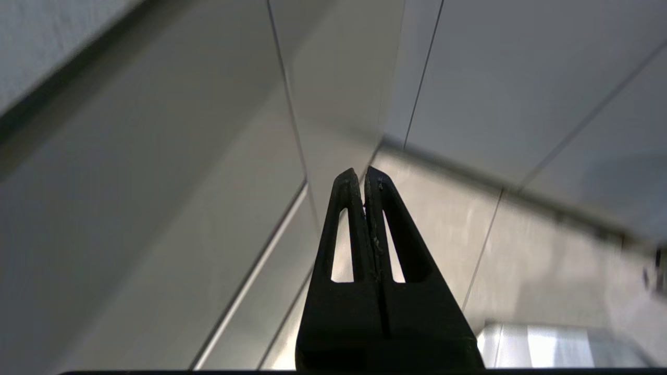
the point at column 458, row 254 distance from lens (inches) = 36
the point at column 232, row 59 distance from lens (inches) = 10
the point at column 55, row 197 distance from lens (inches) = 7
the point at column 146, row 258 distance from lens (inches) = 10
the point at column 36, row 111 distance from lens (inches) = 6
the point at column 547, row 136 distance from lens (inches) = 28
